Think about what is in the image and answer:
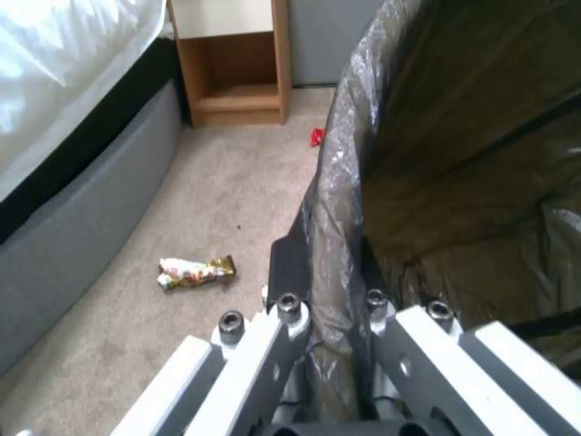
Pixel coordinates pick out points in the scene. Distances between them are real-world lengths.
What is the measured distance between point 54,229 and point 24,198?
0.233 feet

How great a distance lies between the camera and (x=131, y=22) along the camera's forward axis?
823 mm

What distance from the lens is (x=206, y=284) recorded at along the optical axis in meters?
0.727

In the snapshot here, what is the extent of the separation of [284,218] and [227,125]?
1.908 ft

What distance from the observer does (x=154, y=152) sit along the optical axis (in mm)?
996

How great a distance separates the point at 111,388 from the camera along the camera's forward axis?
56.7 centimetres

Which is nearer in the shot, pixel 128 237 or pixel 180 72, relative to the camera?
pixel 128 237

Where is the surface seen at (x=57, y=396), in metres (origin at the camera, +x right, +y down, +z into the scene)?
(-0.441, 0.259, 0.566)

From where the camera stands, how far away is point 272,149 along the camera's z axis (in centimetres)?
115.1

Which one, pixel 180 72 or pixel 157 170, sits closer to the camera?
pixel 157 170

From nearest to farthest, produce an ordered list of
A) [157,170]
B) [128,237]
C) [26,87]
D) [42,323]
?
[26,87] → [42,323] → [128,237] → [157,170]

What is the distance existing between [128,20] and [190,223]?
0.446 m

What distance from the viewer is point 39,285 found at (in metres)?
0.642

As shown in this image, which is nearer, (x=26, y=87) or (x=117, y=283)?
(x=26, y=87)

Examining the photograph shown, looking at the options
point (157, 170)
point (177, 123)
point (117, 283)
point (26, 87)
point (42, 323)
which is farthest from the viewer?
point (177, 123)

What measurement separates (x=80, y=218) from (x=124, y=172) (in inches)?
6.68

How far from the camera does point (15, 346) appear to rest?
0.618 m

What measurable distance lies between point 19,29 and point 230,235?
535 mm

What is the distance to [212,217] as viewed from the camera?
911mm

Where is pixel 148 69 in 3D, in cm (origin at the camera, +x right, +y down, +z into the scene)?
(-46.8, -36.5, 99.6)

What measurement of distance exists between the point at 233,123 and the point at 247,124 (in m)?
0.061

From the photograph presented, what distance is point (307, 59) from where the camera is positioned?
146.8 cm

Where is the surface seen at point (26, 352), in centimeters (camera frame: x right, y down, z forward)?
(-56.0, 22.0, 63.5)
